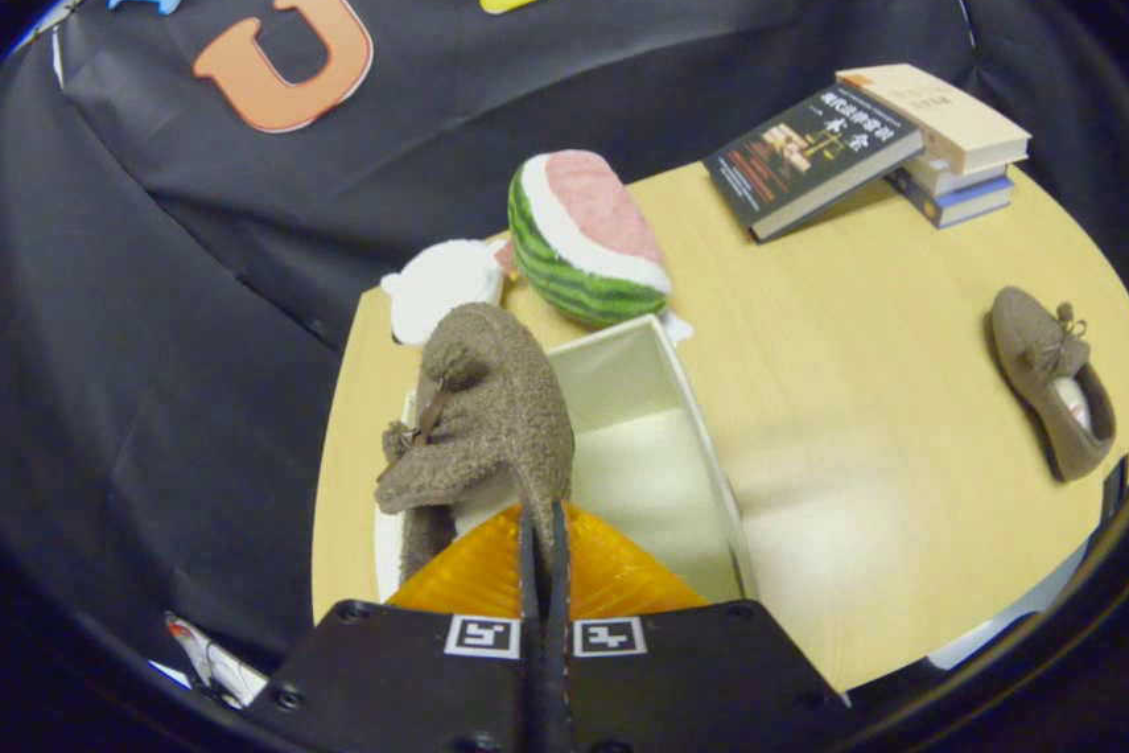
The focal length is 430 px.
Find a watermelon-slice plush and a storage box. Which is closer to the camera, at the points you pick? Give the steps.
Watermelon-slice plush: pixel (586, 254), depth ≈ 39.1 cm
Storage box: pixel (651, 485), depth ≈ 31.8 cm
Comparison: 31.8 < 39.1
Answer: storage box
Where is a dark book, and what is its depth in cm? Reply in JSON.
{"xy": [821, 148], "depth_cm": 40.1}
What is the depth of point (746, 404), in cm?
35.1
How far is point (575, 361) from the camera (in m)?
0.278
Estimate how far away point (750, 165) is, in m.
0.476
